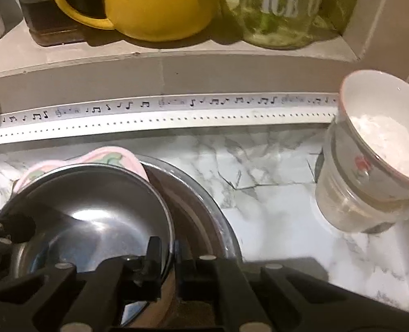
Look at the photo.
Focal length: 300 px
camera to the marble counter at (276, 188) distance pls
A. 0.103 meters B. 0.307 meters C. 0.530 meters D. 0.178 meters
B
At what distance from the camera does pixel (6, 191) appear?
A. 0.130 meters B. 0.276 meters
B
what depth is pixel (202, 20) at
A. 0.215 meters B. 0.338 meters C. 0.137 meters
A
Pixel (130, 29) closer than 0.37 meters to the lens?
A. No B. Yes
B
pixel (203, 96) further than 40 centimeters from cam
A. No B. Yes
A
